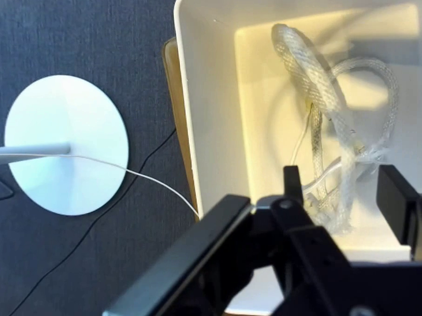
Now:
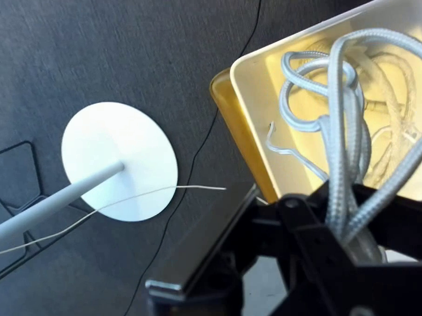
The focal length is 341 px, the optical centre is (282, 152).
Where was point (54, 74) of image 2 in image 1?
[30, 34]
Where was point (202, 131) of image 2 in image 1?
[166, 134]
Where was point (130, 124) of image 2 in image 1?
[92, 107]
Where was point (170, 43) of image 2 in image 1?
[160, 35]
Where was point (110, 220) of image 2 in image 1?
[35, 206]
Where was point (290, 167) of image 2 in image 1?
[224, 162]
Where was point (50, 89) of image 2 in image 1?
[20, 48]
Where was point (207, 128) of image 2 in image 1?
[172, 133]
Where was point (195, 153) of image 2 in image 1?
[149, 155]
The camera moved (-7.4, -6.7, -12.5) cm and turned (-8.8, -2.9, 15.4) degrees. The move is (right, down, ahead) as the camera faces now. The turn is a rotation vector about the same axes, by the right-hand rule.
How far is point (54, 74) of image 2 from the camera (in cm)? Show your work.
Same point in image 1: (30, 34)
Lens distortion: small
Without the rotation = (30, 34) rotated by (8.8, 2.9, -15.4) degrees = (15, 50)
Parallax in x = 15 - 54 = -39 px
Pixels from centre = 15 - 282 = -267 px
Depth = (focal length * move right - pixels from centre * move ahead) / parallax = (341 * (-7.4) - (-267) * (-12.5)) / (-39) = (-2523.4 - 3337.5) / (-39) = -5860.9 / (-39) = 150.3 cm
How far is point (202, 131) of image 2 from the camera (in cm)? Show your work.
Same point in image 1: (166, 134)
Lens distortion: small
Without the rotation = (166, 134) rotated by (8.8, 2.9, -15.4) degrees = (176, 111)
Parallax in x = 176 - 202 = -26 px
Pixels from centre = 176 - 282 = -106 px
Depth = (focal length * move right - pixels from centre * move ahead) / parallax = (341 * (-7.4) - (-106) * (-12.5)) / (-26) = (-2523.4 - 1325) / (-26) = -3848.4 / (-26) = 148.0 cm
